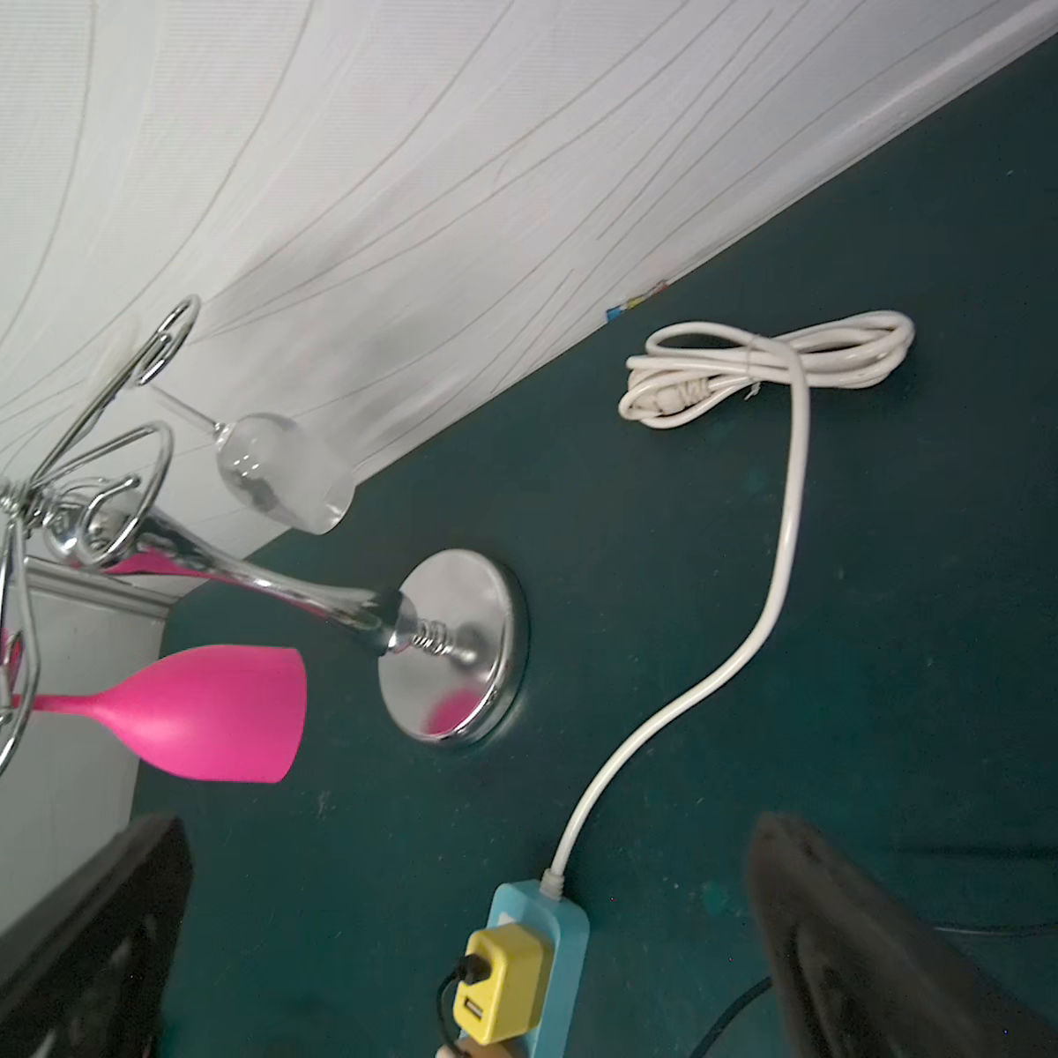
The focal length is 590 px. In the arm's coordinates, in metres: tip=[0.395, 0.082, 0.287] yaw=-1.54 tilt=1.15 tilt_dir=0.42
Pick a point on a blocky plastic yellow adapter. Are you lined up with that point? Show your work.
Blocky plastic yellow adapter: pixel (499, 1004)
Where the gripper would land, going straight down: (842, 892)
Error right in the image ≈ -0.160 m
Error up in the image ≈ -0.047 m
Image right, in the arm's axes = (cos(yaw), sin(yaw)) = (cos(-1.54), sin(-1.54)) = (0.031, -1.000)
Image up, in the arm's axes = (-sin(yaw), cos(yaw)) = (1.000, 0.031)
Move = error right · image right + error up · image up = -0.160 · (0.031, -1.000) + (-0.047) · (1.000, 0.031) = (-0.052, 0.159) m
Target = tip + move = (0.395, 0.082) + (-0.052, 0.159) = (0.343, 0.241) m
Distance to move = √((-0.052)² + 0.159²) = 0.167 m
Lined up (within 0.02 m)? 0.167 ≥ 0.02, so no
